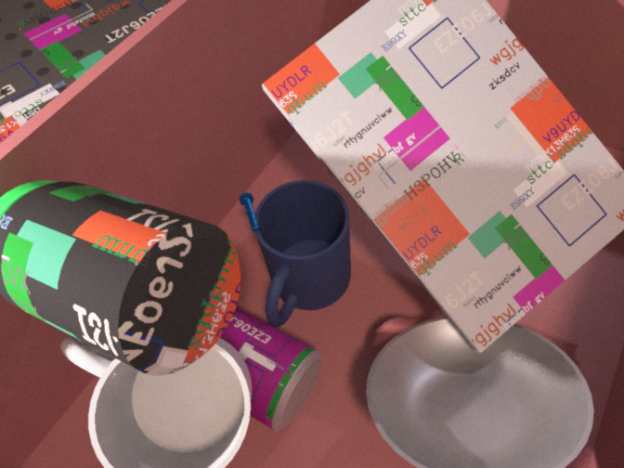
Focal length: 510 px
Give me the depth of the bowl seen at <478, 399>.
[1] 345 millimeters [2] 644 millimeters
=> 1
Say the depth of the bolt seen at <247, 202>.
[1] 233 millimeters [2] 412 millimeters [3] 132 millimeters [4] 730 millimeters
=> 2
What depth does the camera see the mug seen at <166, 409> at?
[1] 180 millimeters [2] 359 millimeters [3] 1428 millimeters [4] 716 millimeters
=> 2
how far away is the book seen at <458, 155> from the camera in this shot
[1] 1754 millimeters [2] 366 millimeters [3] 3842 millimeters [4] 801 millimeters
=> 2
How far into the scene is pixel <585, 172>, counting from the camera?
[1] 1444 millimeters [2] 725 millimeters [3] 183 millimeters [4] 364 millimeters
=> 4
